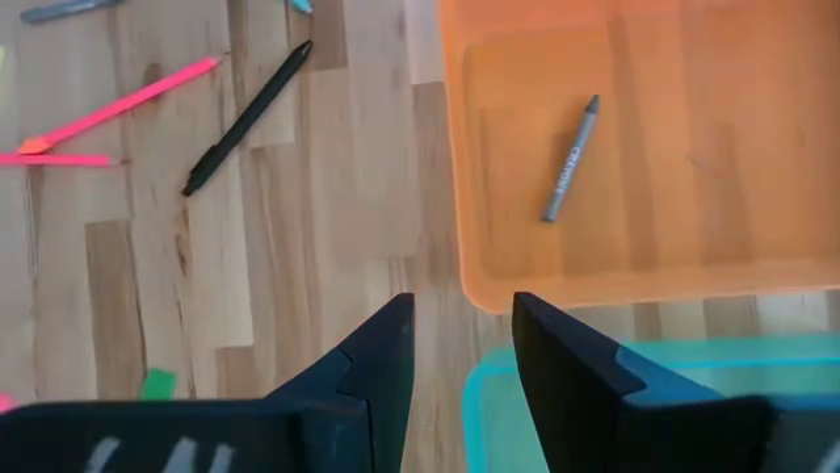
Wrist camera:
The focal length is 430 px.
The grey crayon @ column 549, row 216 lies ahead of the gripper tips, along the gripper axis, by 17 cm.
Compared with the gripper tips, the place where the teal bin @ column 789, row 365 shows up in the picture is lower.
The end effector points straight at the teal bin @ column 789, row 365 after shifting 22 cm right and 12 cm down.
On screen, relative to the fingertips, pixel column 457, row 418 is lower.
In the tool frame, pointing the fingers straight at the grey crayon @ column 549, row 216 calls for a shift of 7 cm right and 3 cm down.
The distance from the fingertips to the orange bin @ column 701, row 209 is 24 cm.
